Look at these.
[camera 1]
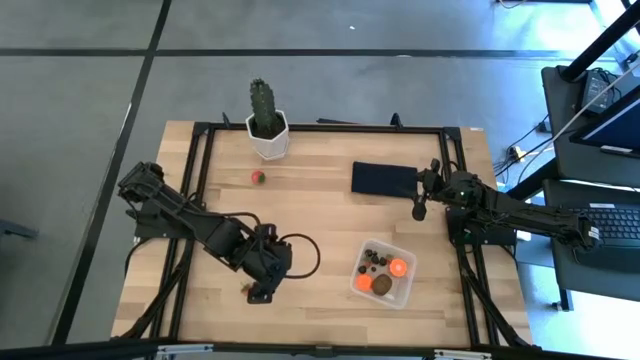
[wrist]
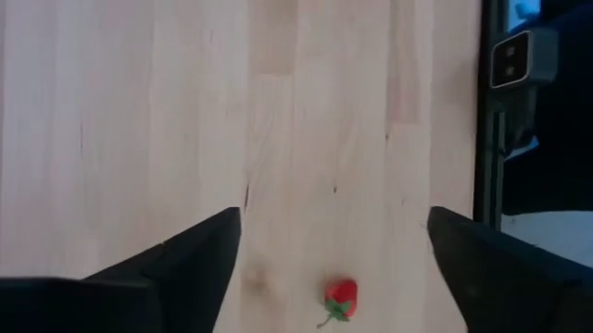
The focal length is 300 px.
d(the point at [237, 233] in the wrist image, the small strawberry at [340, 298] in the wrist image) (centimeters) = 20.9
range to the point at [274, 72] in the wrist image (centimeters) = 29.5
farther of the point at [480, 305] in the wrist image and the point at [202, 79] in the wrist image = point at [202, 79] in the wrist image
